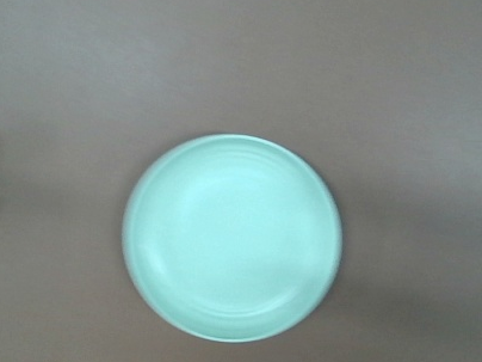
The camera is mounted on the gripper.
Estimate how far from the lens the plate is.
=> 45.1 cm
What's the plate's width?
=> 20.4 cm
